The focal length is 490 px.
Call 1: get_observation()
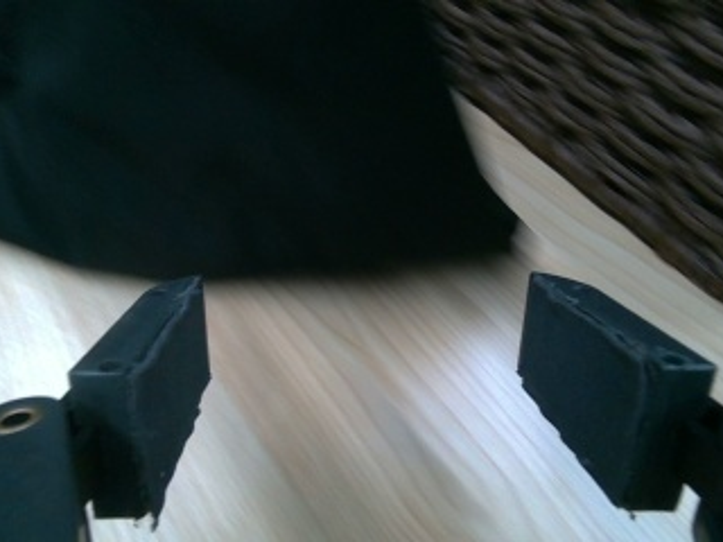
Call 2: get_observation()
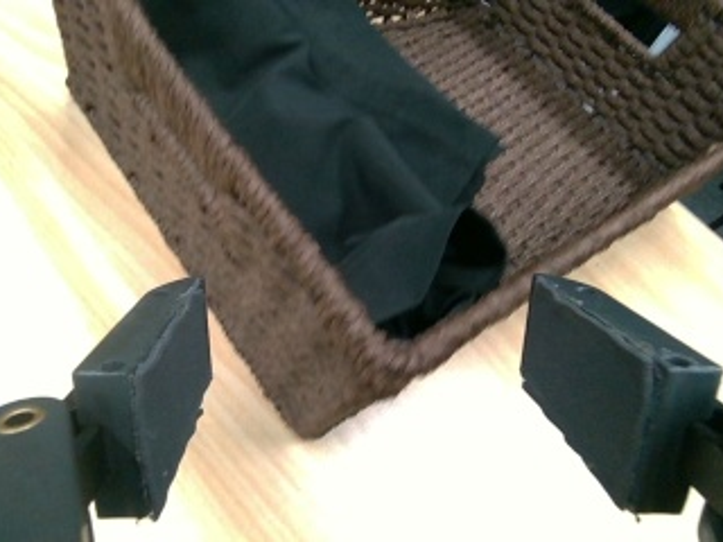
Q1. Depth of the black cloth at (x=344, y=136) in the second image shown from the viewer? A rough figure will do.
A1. ~230mm.

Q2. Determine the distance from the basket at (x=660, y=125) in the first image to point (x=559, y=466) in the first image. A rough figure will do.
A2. ~107mm.

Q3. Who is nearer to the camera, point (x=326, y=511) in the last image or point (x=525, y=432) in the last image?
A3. Point (x=326, y=511) in the last image.

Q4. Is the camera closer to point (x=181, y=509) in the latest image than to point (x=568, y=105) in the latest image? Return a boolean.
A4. True

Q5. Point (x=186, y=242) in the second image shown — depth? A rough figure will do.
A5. ~243mm.

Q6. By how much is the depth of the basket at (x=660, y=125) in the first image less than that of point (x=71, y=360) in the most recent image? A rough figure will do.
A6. 65mm.

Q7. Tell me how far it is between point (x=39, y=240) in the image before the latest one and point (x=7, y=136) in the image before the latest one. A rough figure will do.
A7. ~60mm.

